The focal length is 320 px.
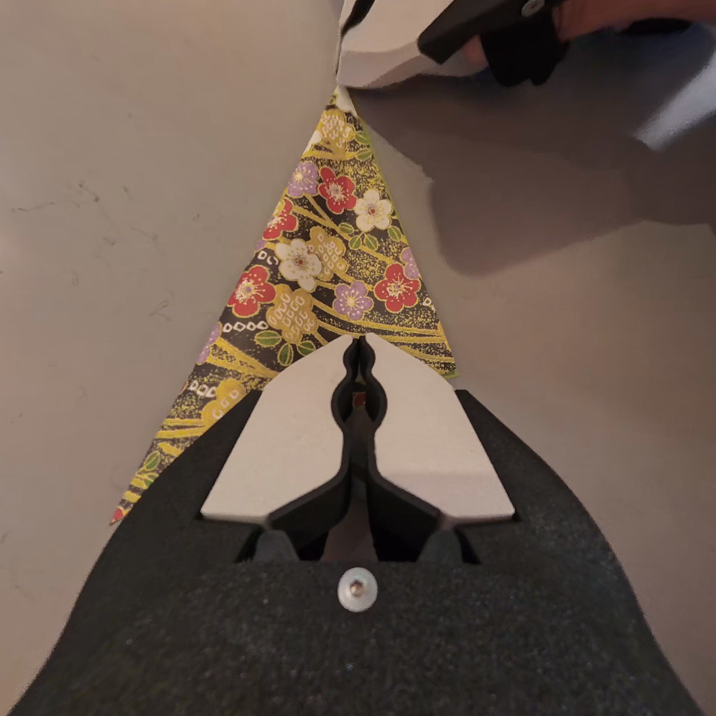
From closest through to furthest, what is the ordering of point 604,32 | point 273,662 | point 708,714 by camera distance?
point 273,662 → point 708,714 → point 604,32

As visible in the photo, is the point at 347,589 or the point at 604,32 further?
the point at 604,32

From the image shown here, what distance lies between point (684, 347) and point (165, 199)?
0.810 feet

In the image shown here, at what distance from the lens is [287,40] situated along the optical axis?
0.541 ft

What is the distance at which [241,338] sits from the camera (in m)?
0.127

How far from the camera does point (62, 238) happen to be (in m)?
0.158

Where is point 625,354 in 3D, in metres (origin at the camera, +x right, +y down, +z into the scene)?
(0.119, -0.001, 0.142)

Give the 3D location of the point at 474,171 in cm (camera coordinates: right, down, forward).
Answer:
(5.5, -8.8, 15.4)

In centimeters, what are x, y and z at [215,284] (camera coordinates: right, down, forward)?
(-6.6, -3.4, 15.3)

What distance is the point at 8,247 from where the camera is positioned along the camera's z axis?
0.519 feet

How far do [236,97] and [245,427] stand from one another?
0.169 m

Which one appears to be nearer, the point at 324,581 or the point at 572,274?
the point at 324,581

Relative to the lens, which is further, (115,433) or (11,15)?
(11,15)

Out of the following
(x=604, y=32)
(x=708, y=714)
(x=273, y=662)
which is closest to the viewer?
(x=273, y=662)

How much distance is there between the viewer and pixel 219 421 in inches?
3.36

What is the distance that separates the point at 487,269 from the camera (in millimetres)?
149

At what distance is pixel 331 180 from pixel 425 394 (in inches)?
4.48

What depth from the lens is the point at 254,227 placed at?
0.155m

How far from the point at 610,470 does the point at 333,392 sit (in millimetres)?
129

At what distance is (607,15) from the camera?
0.343ft

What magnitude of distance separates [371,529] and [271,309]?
0.102 metres

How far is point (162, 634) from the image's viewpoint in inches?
1.74
